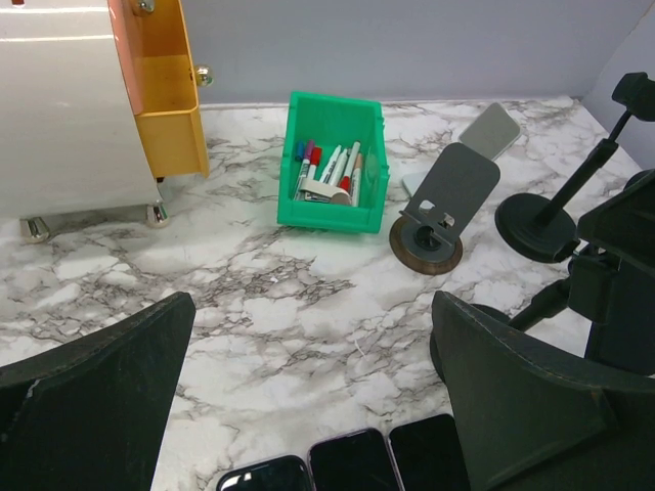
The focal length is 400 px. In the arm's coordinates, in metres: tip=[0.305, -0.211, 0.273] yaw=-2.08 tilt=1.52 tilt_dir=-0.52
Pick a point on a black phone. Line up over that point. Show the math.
Black phone: at (285, 473)
Where the gripper would land: (279, 446)
Gap right in the image ≈ 0.006 m
Gap up in the image ≈ -0.023 m
Image right, in the arm's axes = (cos(yaw), sin(yaw)) = (cos(-2.08), sin(-2.08)) = (-0.487, -0.873)
Image up, in the arm's axes = (-sin(yaw), cos(yaw)) = (0.873, -0.487)
Move = gap right · image right + gap up · image up = 0.006 · (-0.487, -0.873) + (-0.023) · (0.873, -0.487) = (-0.023, 0.006) m
Target = tip + move = (0.305, -0.211) + (-0.023, 0.006) = (0.282, -0.205) m
Distance to move = √((-0.023)² + 0.006²) = 0.024 m
Lined up before the move (within 0.02 m)? 0.024 ≥ 0.02, so no
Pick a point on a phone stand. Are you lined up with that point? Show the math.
Phone stand: at (463, 178)
Where the gripper would land: (279, 446)
Gap right in the image ≈ 0.172 m
Gap up in the image ≈ 0.243 m
Image right, in the arm's axes = (cos(yaw), sin(yaw)) = (cos(-2.08), sin(-2.08)) = (-0.487, -0.873)
Image up, in the arm's axes = (-sin(yaw), cos(yaw)) = (0.873, -0.487)
Move = gap right · image right + gap up · image up = 0.172 · (-0.487, -0.873) + 0.243 · (0.873, -0.487) = (0.128, -0.268) m
Target = tip + move = (0.305, -0.211) + (0.128, -0.268) = (0.433, -0.479) m
Distance to move = √(0.128² + (-0.268)²) = 0.297 m
Lined up (within 0.02 m)? 0.297 ≥ 0.02, so no
